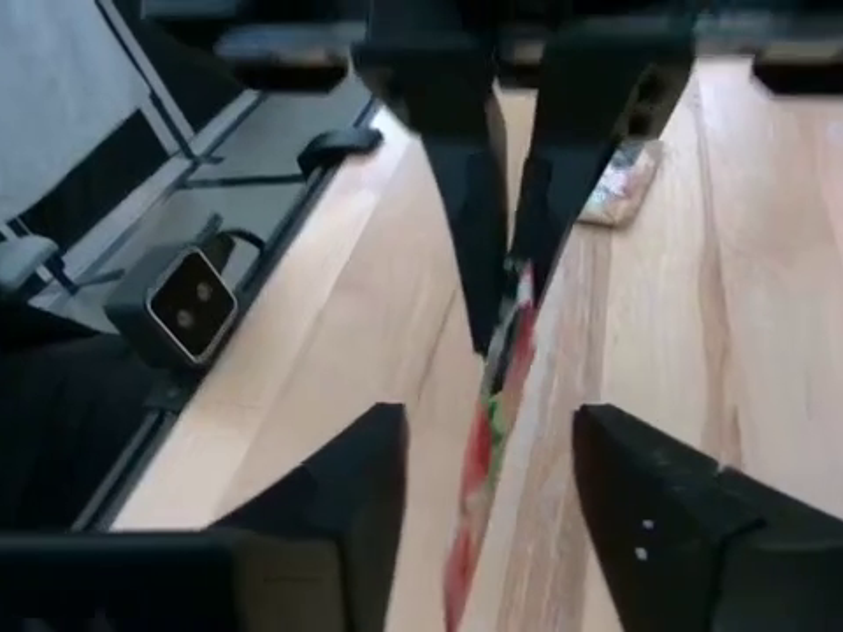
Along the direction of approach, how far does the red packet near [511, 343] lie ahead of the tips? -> 0.022 m
